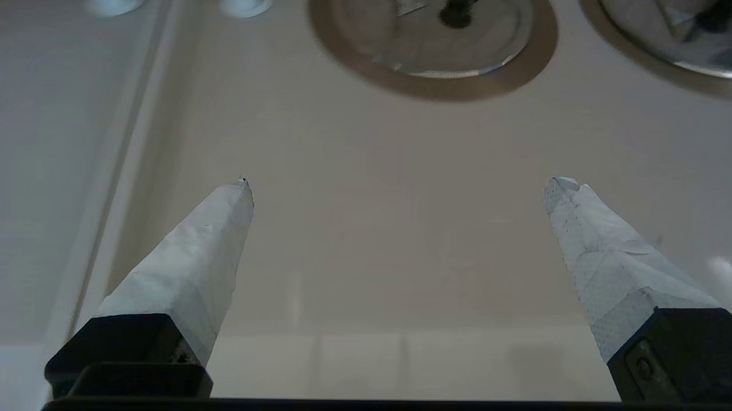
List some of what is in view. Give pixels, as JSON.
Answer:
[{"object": "lid", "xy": [486, 40]}]

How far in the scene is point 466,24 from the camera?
0.439 meters

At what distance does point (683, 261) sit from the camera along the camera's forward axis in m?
0.330

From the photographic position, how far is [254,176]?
0.345 m
